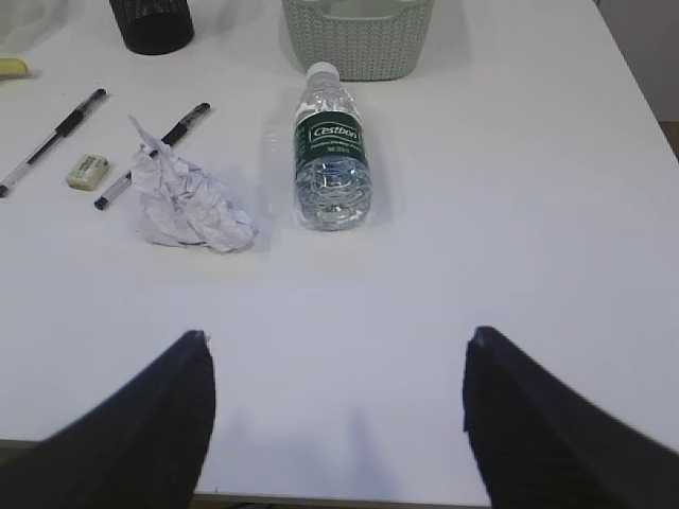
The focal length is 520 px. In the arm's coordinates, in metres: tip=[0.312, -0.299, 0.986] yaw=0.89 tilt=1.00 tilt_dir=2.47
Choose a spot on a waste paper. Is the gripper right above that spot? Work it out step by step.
Waste paper: at (186, 202)
Where the gripper would land: (334, 482)
Error right in the image ≈ -0.107 m
Error up in the image ≈ 0.188 m
Image right, in the arm's axes = (cos(yaw), sin(yaw)) = (cos(0.89), sin(0.89)) = (0.629, 0.777)
Image up, in the arm's axes = (-sin(yaw), cos(yaw)) = (-0.777, 0.629)
Move = error right × image right + error up × image up = -0.107 × (0.629, 0.777) + 0.188 × (-0.777, 0.629) = (-0.213, 0.035) m
New position = tip + move = (0.312, -0.299) + (-0.213, 0.035) = (0.099, -0.264) m
Length of the move = √((-0.213)² + 0.035²) = 0.216 m
Lined up (within 0.02 m)? 0.216 ≥ 0.02, so no
